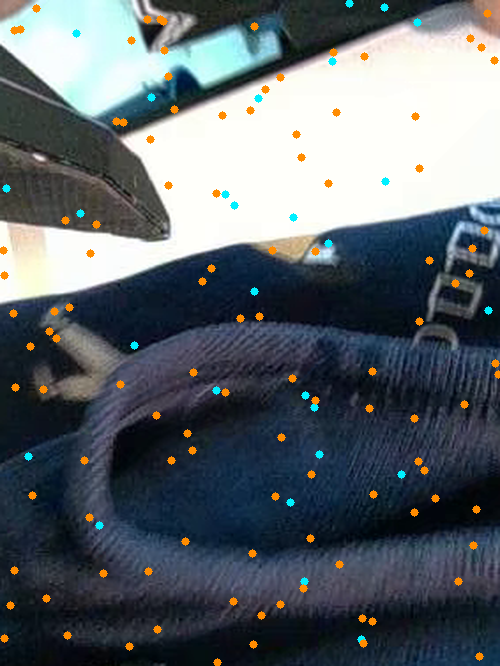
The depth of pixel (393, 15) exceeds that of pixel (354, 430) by 876 millimetres.
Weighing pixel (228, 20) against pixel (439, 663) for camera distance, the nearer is pixel (439, 663).
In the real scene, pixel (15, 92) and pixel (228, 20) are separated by 988 millimetres, point to point.
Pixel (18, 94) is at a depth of 79 millimetres.
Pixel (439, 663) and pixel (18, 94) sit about 88 millimetres from each other.
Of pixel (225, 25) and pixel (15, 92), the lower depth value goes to pixel (15, 92).
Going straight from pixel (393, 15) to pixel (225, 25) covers 224 millimetres.
